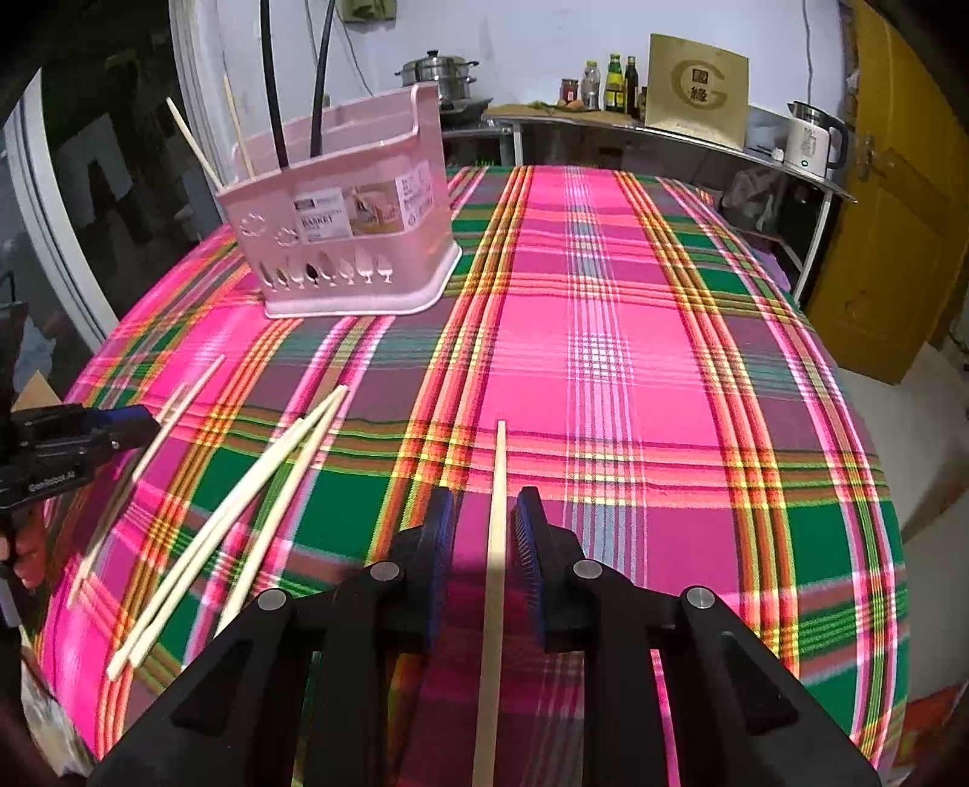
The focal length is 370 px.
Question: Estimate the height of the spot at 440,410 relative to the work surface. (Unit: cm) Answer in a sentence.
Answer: Its height is 0.0 cm.

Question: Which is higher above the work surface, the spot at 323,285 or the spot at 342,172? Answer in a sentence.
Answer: It's the spot at 342,172.

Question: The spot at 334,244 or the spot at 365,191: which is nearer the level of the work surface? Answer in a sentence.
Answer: The spot at 334,244 is lower.

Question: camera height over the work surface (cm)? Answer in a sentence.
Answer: The camera is at 13.0 cm.

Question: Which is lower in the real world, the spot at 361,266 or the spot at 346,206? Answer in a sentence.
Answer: The spot at 361,266 is lower.

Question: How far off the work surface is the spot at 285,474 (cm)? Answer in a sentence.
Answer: Its height is 0.0 cm.

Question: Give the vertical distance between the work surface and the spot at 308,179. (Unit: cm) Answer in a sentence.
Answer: It's 9.6 cm up.

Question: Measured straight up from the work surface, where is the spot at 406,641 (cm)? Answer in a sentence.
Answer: It's 5.1 cm up.

